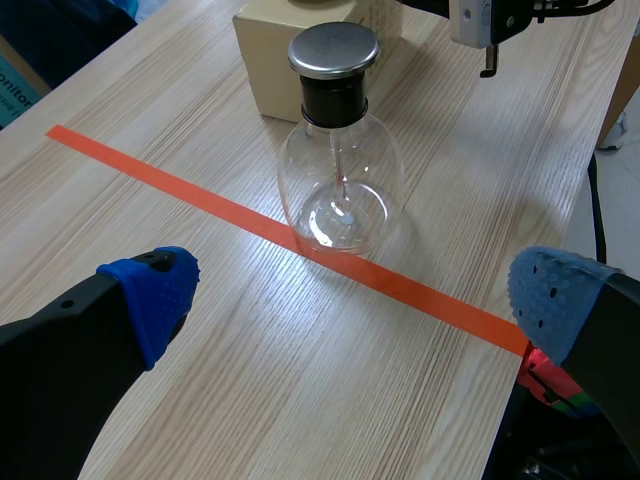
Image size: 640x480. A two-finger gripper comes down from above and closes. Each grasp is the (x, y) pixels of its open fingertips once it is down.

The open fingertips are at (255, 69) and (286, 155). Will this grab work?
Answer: No

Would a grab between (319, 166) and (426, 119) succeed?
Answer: No

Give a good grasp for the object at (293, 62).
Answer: [[288, 88], [390, 100]]

